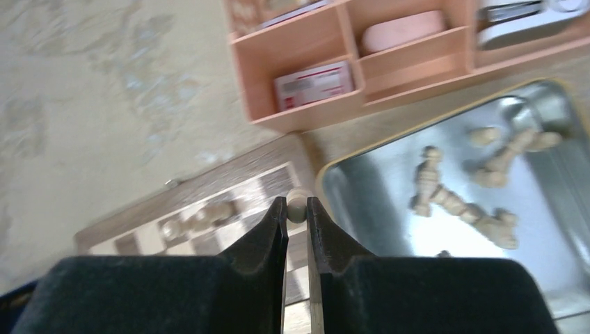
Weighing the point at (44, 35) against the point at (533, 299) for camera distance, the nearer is the point at (533, 299).
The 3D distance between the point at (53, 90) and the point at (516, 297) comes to 50cm.
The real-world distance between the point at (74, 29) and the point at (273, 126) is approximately 32cm.
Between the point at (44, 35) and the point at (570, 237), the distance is 61cm.
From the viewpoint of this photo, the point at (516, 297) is 3cm away.
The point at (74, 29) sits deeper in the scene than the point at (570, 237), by 14cm.
